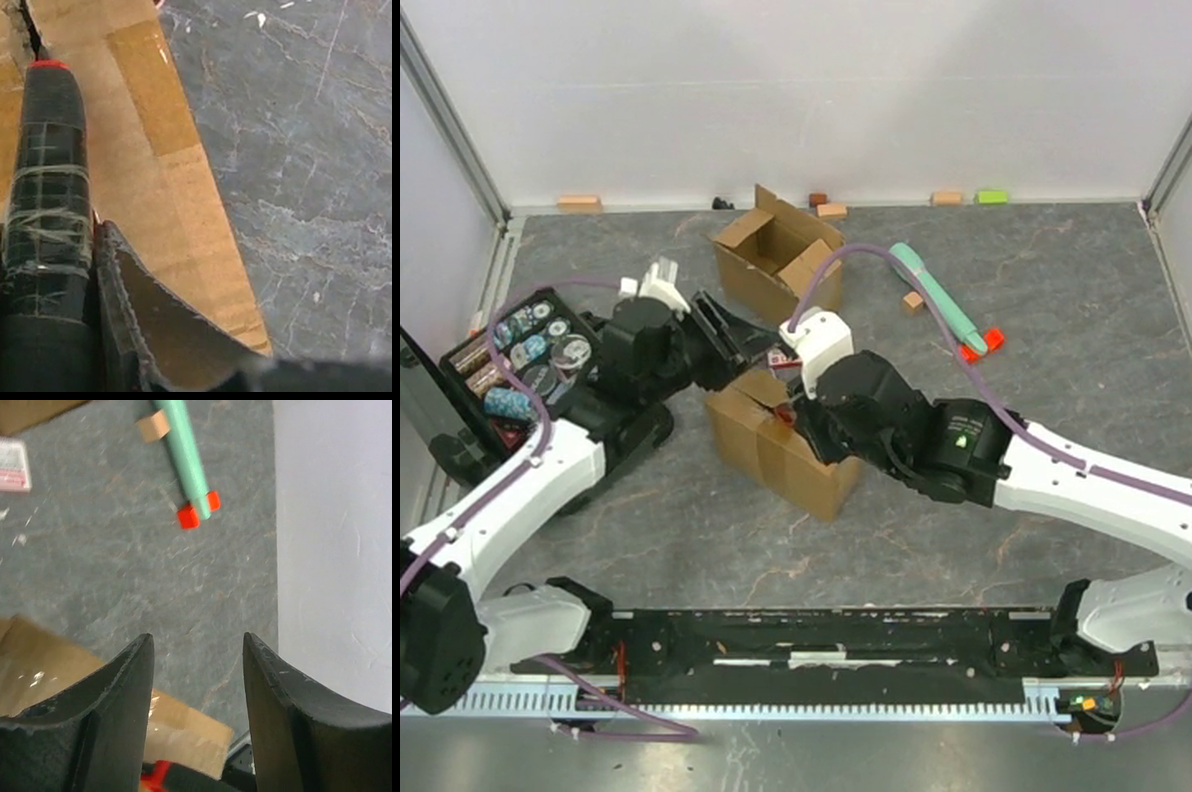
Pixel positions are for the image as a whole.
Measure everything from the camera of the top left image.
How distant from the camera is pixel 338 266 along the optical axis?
38.4cm

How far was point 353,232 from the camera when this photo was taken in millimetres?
387

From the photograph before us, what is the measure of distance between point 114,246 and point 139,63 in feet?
0.306

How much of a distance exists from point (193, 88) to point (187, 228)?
0.189 meters

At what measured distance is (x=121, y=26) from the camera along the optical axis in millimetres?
204

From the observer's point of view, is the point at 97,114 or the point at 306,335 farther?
the point at 306,335

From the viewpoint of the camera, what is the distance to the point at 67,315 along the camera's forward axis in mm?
111

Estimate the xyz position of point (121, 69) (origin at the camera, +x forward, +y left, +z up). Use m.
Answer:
(0.202, 0.024, 0.039)

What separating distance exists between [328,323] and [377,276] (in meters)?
0.038

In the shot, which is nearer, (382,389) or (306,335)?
(382,389)

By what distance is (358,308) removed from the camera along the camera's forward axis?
385mm

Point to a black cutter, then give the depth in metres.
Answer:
(46, 145), 0.143 metres

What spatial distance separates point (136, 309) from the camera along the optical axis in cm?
9.4

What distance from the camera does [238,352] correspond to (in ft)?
0.270

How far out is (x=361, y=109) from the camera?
393 mm

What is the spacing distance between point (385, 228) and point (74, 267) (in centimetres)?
29.8

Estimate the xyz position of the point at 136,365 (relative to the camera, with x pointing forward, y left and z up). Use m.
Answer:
(0.072, 0.007, -0.018)
